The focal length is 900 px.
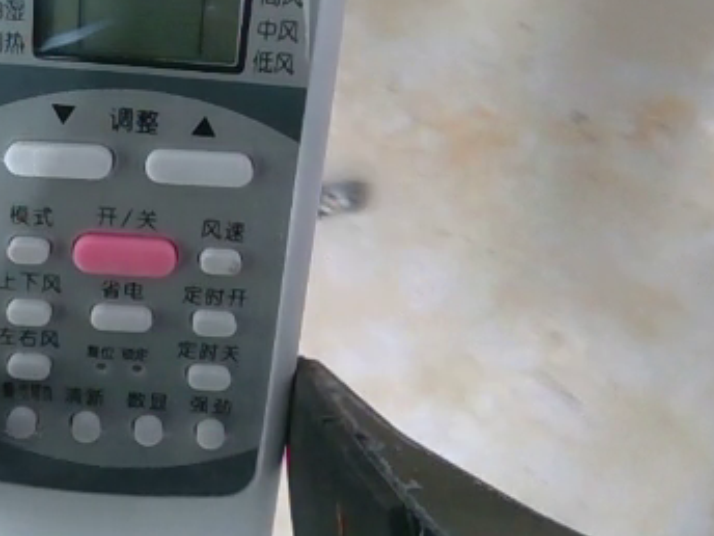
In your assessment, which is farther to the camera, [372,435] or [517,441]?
[517,441]

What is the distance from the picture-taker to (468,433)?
11.02 inches

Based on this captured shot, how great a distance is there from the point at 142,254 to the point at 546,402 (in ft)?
0.56

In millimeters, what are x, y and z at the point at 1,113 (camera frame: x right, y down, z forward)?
(-46, -20, 110)

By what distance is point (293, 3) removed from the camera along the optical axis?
0.368ft

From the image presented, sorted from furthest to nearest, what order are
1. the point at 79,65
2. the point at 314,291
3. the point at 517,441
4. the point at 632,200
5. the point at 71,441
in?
1. the point at 314,291
2. the point at 517,441
3. the point at 632,200
4. the point at 71,441
5. the point at 79,65

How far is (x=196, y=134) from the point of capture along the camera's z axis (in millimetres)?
116

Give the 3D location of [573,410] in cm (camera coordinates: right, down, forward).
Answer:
(5.7, 3.9, 26.5)

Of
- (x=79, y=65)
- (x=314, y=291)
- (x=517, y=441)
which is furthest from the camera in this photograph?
(x=314, y=291)

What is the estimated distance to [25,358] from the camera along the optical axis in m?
0.12

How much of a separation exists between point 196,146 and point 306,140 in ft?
0.05

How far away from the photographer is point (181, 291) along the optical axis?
0.12 m

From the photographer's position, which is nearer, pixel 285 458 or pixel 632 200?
pixel 285 458

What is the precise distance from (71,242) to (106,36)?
0.094 ft

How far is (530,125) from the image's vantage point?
0.26m

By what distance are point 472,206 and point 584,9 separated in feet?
0.20

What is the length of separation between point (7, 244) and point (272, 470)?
5.5cm

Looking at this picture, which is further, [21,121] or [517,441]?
[517,441]

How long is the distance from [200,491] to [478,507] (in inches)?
2.41

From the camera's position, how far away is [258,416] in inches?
5.36

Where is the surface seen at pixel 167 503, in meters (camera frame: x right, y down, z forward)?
(-0.030, 0.037, 0.140)

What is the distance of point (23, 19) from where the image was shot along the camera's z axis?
10.6cm

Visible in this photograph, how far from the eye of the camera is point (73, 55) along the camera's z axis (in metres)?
0.11
